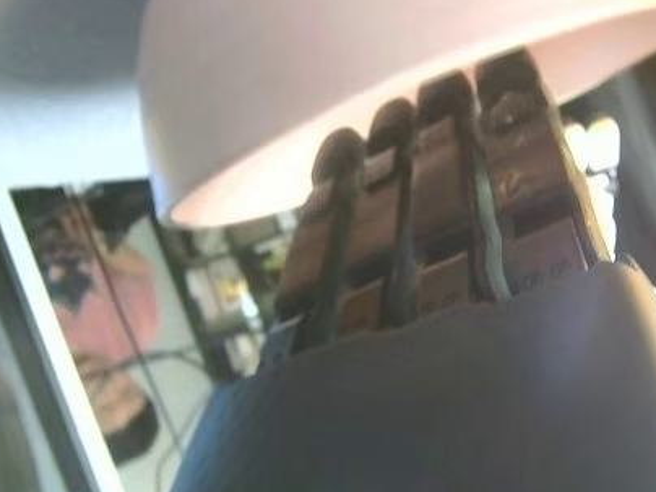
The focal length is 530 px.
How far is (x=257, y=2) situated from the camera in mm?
96

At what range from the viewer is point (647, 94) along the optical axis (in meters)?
0.747

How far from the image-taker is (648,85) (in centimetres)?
74.4

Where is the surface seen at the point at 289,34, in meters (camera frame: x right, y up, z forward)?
(-0.006, 0.036, 0.092)

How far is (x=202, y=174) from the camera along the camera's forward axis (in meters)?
0.102

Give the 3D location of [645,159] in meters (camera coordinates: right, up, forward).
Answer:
(0.460, 0.125, 0.759)

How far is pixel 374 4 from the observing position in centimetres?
8.8

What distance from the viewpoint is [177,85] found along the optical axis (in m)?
0.108

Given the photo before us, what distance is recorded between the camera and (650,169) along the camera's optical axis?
75.7 centimetres

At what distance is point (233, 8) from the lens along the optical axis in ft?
0.325

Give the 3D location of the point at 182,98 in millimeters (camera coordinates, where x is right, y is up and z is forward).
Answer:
(-29, 29, 107)

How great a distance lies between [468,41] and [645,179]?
31.94 inches

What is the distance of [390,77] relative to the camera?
84mm
